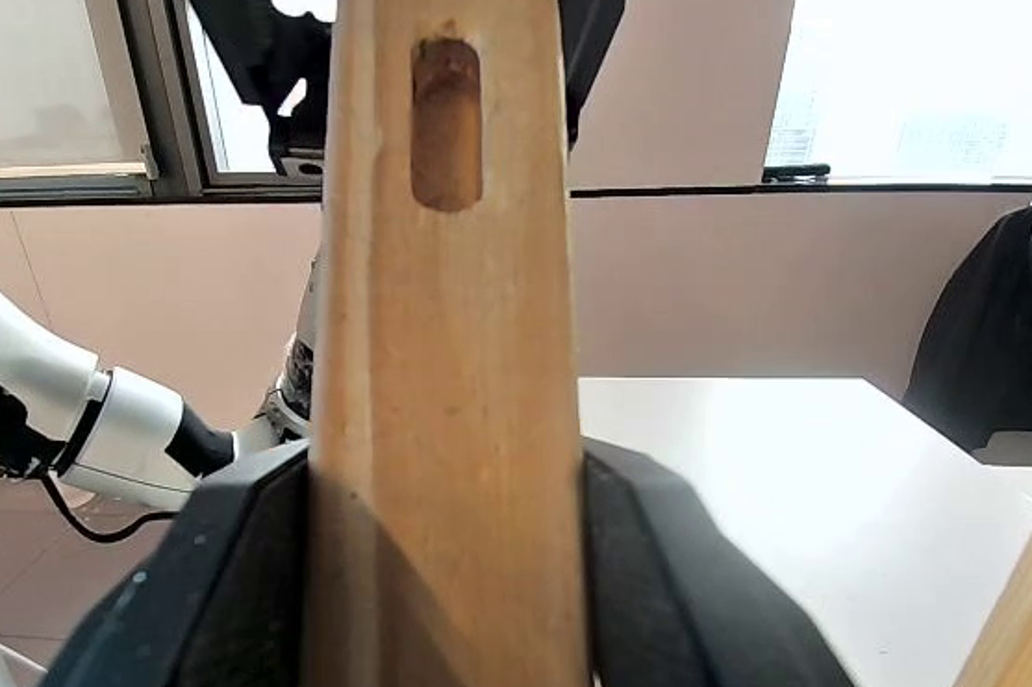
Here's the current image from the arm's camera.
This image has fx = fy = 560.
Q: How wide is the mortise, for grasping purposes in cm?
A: 1.2 cm.
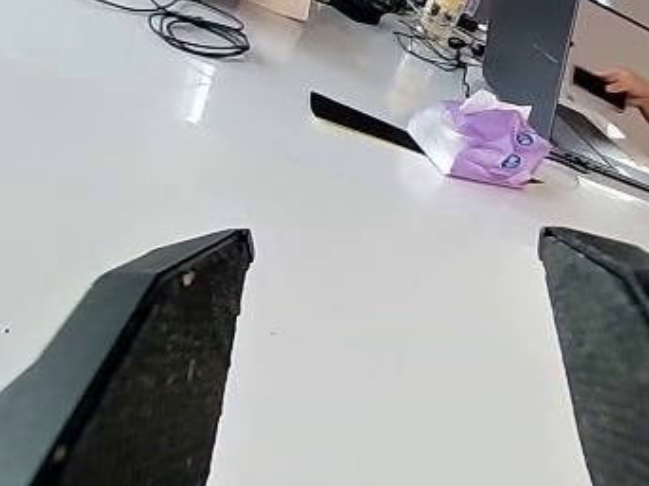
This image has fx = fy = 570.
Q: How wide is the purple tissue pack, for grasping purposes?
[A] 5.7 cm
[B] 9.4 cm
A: B
